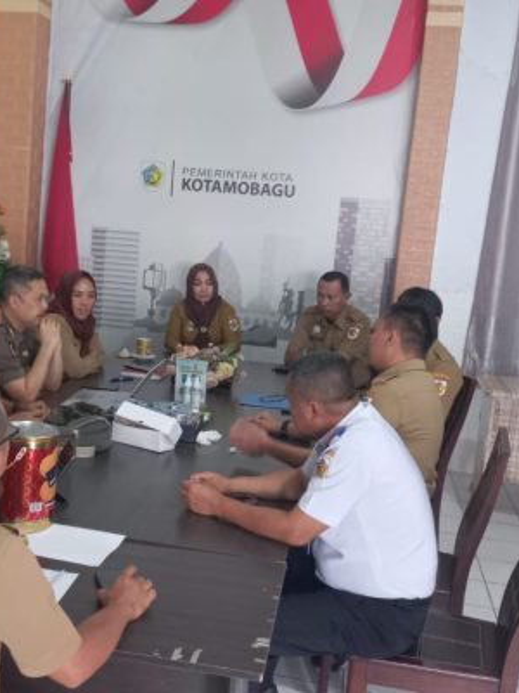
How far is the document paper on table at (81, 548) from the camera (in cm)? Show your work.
Edges: (25, 537), (114, 551)
Real size ≈ 19.0 cm
Size in the image = √((114 - 25)² + (551 - 537)²) = 90 px
Focal length ≈ 930 px
Distance = focal length × real size / size in the image = 930 × 19.0 / 90 = 196.3 cm
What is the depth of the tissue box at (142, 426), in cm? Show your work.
Edges: (113, 414), (181, 437)
Real size ≈ 21.1 cm
Size in the image = √((181 - 113)² + (437 - 414)²) = 72 px
Distance = focal length × real size / size in the image = 930 × 21.1 / 72 = 272.5 cm
